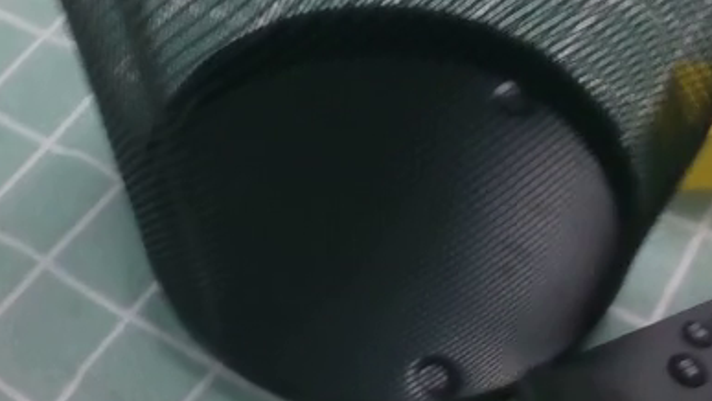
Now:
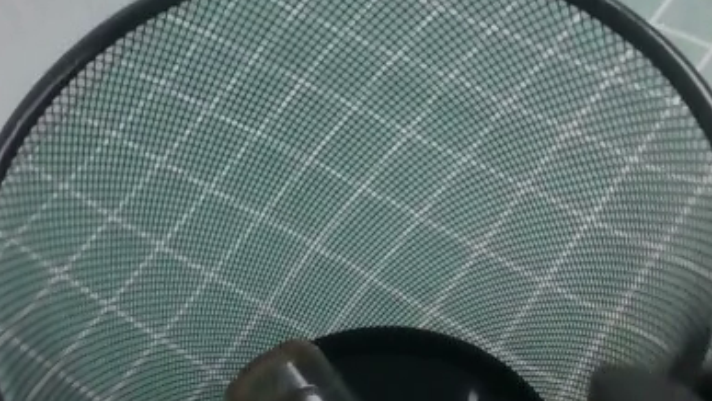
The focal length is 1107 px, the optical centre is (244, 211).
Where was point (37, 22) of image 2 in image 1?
out of view
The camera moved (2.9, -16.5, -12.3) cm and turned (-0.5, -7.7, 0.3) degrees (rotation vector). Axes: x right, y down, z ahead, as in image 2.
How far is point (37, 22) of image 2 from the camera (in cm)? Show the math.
Match in image 1: out of view, so can't triangulate
Estimated depth ≈ 67.2 cm
